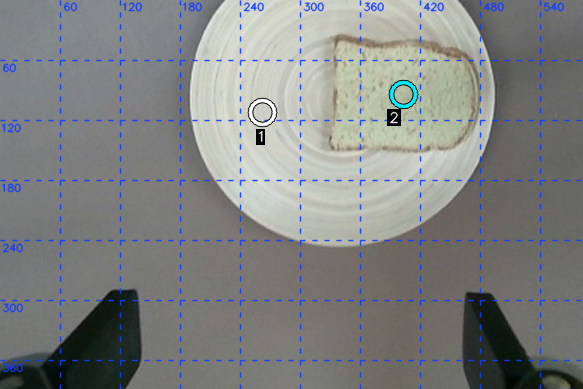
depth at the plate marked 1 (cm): 57.4
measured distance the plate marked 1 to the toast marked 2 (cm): 14.6
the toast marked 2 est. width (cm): 14.2
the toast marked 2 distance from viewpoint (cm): 55.1
